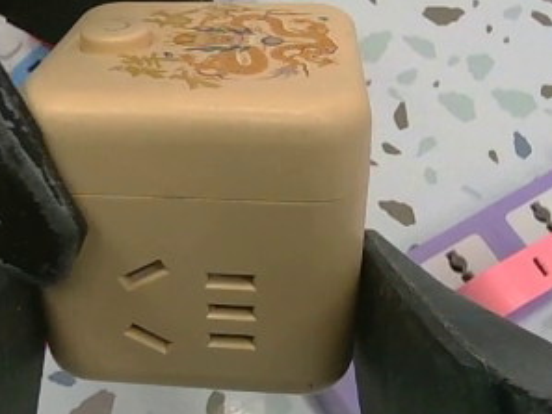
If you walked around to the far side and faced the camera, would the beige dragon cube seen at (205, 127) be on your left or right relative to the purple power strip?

right

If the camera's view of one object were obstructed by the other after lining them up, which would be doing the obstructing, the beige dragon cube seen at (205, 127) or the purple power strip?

the beige dragon cube

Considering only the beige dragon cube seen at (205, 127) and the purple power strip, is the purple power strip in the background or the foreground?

the background

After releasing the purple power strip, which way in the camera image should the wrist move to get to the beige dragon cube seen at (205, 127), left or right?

left

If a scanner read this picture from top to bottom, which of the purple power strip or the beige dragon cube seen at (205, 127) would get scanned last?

the purple power strip

